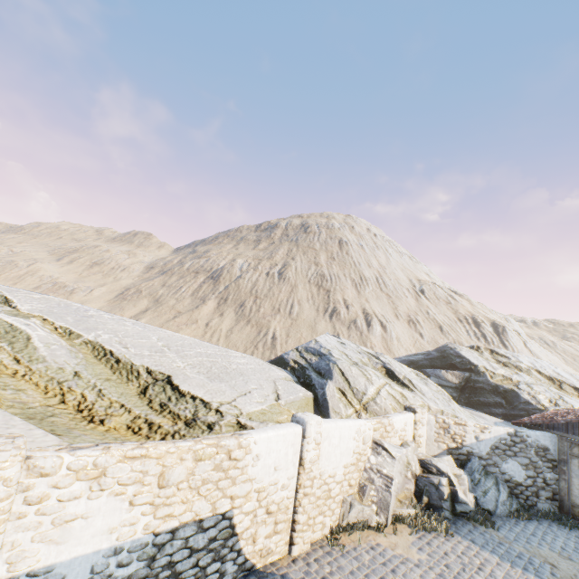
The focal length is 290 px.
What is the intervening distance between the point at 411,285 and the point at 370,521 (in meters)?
61.7

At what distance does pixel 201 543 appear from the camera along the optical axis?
5852 mm

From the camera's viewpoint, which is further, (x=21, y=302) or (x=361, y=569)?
(x=21, y=302)

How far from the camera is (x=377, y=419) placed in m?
10.3

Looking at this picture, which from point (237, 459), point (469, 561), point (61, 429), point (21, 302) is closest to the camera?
point (237, 459)

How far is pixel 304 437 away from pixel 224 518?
2.54m

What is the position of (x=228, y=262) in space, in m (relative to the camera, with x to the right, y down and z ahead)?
(-13.86, -6.06, 65.69)

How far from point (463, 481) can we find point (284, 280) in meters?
47.5

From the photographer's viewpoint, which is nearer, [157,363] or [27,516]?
[27,516]

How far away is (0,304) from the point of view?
9766 mm

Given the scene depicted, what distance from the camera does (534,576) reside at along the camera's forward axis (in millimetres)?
7703

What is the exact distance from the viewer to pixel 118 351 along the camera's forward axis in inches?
384

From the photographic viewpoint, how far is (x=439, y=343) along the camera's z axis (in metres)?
46.5

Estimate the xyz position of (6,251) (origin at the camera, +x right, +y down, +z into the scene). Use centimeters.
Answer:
(-7129, -970, 7300)

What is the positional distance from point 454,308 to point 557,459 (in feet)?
168

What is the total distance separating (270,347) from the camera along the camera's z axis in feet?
133

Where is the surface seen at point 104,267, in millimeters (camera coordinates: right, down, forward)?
(-44654, -5350, 69875)

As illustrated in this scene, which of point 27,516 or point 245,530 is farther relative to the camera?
point 245,530

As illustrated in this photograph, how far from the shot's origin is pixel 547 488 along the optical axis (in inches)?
448

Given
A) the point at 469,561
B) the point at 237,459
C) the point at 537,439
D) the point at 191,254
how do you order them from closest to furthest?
the point at 237,459 < the point at 469,561 < the point at 537,439 < the point at 191,254

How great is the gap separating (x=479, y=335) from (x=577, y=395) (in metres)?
27.7

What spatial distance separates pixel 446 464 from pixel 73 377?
43.1 feet

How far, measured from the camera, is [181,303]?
51.7 meters
